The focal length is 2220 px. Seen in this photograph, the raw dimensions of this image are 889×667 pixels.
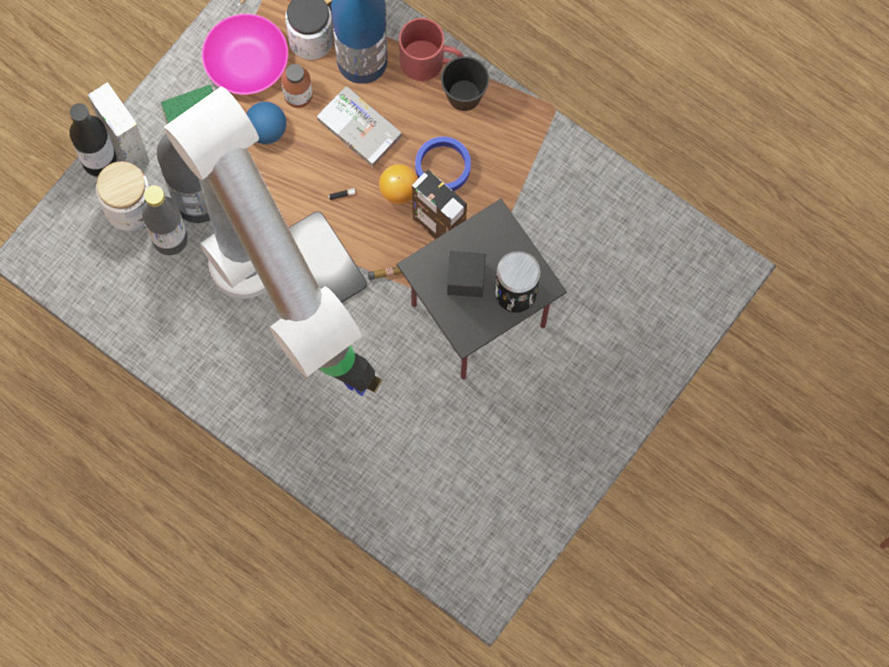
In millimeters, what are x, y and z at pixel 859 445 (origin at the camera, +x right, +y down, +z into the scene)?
(805, 218, 4304)

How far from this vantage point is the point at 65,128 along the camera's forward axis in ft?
14.63

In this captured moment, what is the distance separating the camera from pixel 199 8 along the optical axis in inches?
178.33

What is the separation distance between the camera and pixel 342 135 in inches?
148.72

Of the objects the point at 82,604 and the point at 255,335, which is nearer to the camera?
the point at 255,335

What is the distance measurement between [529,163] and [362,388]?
644 millimetres

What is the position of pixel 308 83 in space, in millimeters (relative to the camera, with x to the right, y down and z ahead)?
(-229, -421, 3747)

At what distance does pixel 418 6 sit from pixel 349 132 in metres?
0.83

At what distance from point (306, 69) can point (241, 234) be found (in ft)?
2.58

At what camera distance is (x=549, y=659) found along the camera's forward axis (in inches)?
165.02

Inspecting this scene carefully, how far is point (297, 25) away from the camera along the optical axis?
3.72 m

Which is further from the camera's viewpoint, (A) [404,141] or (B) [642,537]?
(B) [642,537]

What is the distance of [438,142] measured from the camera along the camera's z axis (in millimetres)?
3778

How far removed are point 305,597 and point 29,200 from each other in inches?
38.27

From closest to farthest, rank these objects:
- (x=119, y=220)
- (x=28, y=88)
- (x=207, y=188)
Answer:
(x=207, y=188)
(x=119, y=220)
(x=28, y=88)

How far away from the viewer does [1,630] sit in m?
4.20

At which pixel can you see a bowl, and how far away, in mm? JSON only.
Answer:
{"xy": [245, 54], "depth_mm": 3834}

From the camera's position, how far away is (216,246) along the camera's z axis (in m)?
3.60
